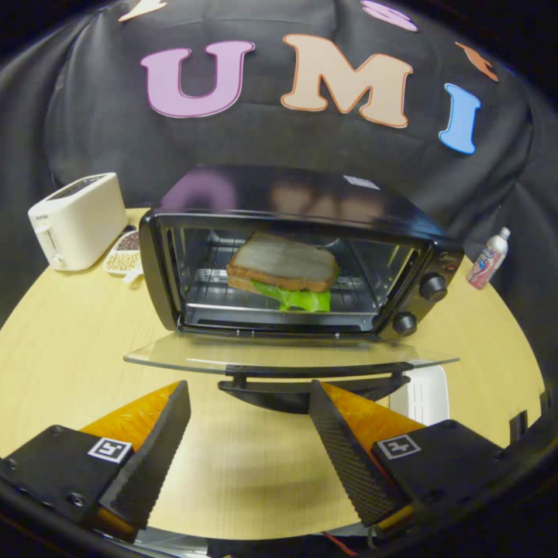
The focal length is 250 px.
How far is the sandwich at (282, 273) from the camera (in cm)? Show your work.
Physical size: about 12.0 cm
Opposite edges: (231, 260), (330, 286)
Size in the image = sqrt((330 - 231)^2 + (286 - 260)^2) = 102 px
Depth = focal length * physical size / size in the image = 250 * 12.0 / 102 = 29.4 cm
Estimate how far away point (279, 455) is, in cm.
21.0
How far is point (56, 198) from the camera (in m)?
0.35
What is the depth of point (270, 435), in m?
0.23
